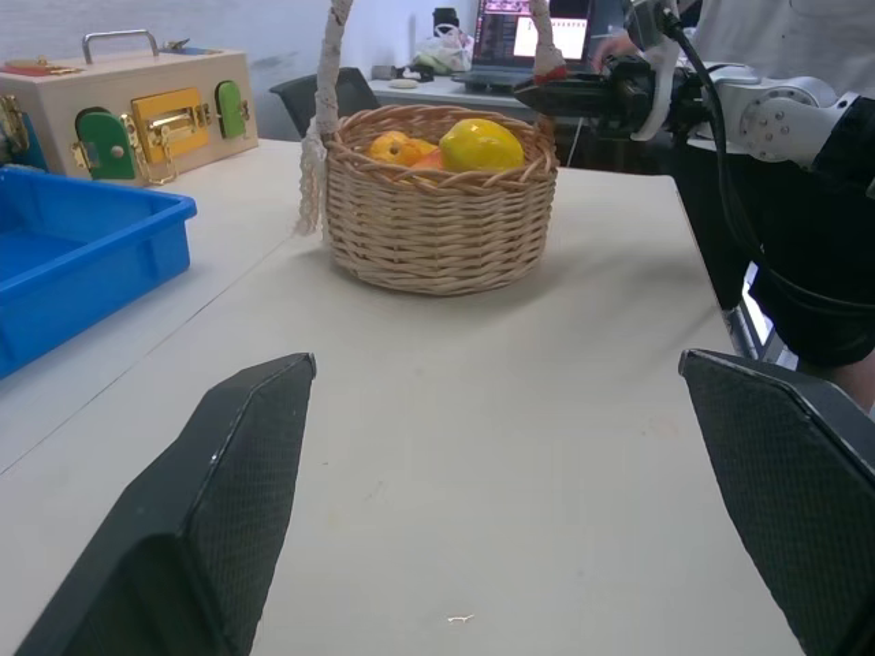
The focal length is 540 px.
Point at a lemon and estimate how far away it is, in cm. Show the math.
Position in the image: (479, 144)
Edges: (440, 145), (521, 145)
Span in pixels = 521 - 440 = 81 px
Real span ≈ 6.6 cm
Distance = focal length · real span / span in pixels = 540 · 6.6 / 81 = 44.0 cm
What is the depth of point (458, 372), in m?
0.343
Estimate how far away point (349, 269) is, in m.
0.441
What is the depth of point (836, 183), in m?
0.377
